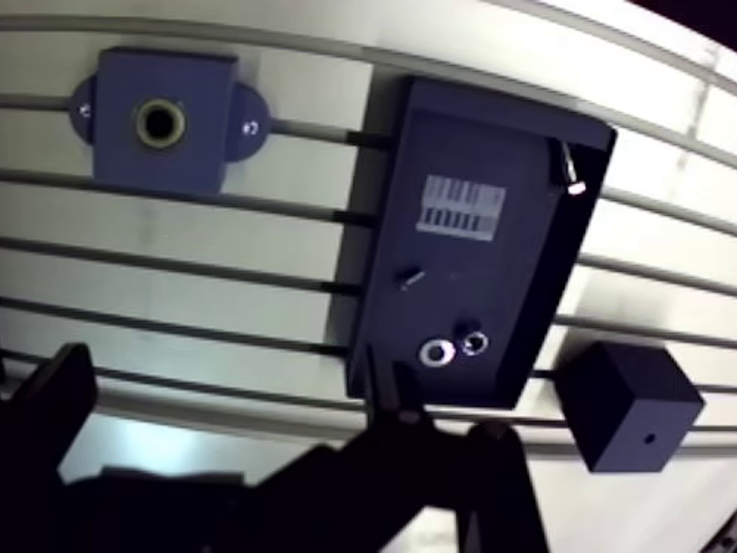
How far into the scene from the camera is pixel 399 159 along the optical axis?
0.295 m

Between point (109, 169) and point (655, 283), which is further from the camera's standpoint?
point (655, 283)

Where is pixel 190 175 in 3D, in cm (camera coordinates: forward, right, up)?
(29.4, -9.6, 5.6)

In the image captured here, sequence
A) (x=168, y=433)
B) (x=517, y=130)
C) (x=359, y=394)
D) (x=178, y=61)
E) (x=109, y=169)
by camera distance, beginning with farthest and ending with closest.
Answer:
(x=168, y=433) → (x=359, y=394) → (x=517, y=130) → (x=109, y=169) → (x=178, y=61)

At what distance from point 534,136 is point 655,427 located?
0.226 metres

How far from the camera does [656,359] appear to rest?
401 millimetres

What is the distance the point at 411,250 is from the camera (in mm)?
350

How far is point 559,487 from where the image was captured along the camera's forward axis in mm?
475

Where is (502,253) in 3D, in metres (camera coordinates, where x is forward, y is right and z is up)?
(0.356, 0.086, 0.015)

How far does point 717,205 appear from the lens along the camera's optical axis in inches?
14.10

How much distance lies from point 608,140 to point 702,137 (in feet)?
0.325

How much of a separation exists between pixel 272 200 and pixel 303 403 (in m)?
0.160

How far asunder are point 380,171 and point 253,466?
0.834 ft

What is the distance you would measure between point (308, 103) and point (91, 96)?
0.125 m

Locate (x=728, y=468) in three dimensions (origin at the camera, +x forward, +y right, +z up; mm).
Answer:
(502, 401, -205)

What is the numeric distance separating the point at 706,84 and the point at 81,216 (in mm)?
422

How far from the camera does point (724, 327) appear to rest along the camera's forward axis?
417mm

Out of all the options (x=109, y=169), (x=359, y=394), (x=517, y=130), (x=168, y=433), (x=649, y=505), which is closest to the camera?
(x=109, y=169)

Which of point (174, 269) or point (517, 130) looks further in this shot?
point (174, 269)

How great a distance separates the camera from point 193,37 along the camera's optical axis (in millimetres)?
284

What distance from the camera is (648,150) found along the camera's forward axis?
33.5 centimetres

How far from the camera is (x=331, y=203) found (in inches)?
13.30

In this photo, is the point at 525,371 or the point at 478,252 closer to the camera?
the point at 478,252
